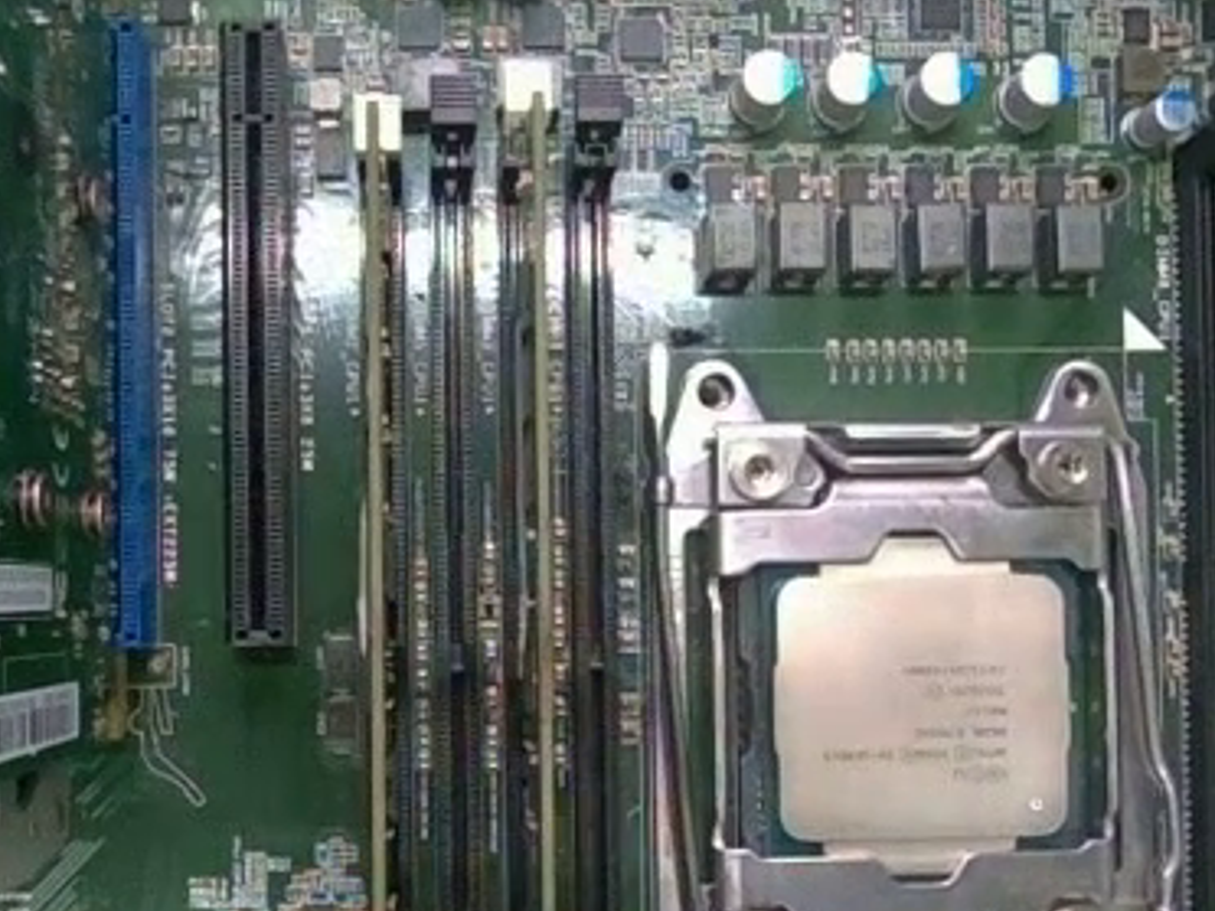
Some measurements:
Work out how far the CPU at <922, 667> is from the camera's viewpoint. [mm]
188
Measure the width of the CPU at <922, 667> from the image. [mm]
44
